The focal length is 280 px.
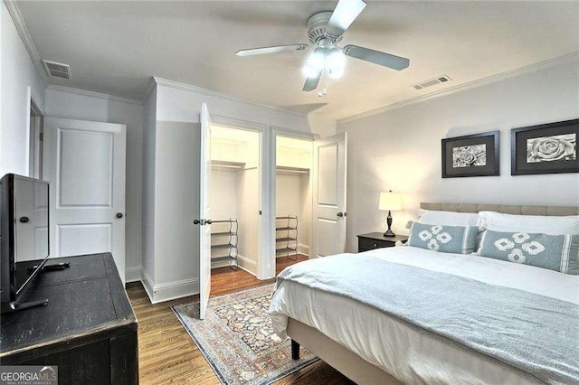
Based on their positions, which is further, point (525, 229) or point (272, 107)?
point (272, 107)

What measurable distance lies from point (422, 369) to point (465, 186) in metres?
2.55

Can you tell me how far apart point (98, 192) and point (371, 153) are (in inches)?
144

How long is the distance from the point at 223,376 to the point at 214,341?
18.0 inches

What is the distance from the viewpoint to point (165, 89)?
308cm

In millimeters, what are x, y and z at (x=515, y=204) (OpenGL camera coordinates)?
(2219, -120, -2713)

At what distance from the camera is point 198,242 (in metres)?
3.38

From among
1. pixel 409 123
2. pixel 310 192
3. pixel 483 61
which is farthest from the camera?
pixel 310 192

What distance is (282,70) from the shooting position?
2.75m

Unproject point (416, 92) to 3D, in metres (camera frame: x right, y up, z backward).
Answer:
(1.53, 1.20, -3.33)

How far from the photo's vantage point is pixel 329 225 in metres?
4.12

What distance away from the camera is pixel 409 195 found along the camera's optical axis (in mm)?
3598

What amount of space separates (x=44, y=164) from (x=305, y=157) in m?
3.71

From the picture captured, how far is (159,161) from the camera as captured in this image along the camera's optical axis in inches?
122

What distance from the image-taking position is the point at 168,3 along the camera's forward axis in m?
1.79

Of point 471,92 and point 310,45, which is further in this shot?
point 471,92

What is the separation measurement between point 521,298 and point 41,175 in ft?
14.2

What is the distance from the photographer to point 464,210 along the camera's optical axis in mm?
2982

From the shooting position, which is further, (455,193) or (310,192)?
(310,192)

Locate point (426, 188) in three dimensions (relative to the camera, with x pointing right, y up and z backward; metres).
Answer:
(1.71, 0.05, -3.44)

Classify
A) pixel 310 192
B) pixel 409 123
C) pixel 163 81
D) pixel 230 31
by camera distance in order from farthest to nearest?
1. pixel 310 192
2. pixel 409 123
3. pixel 163 81
4. pixel 230 31

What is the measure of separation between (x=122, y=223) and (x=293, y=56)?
2.84m

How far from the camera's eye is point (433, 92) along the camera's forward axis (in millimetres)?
3295
